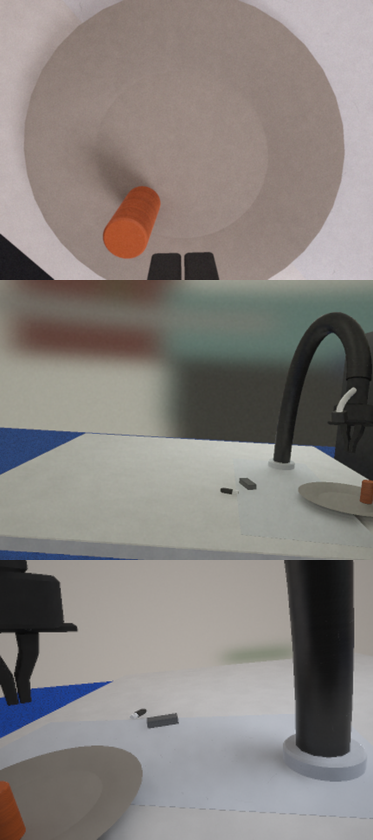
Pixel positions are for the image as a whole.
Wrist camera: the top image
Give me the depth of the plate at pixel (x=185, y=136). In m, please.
0.206m
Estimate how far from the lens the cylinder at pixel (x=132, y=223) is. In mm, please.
164mm
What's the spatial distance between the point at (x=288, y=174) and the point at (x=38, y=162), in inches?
7.6in
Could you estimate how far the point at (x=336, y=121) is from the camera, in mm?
185mm
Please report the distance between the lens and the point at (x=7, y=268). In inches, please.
12.9in
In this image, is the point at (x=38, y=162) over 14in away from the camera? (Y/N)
N
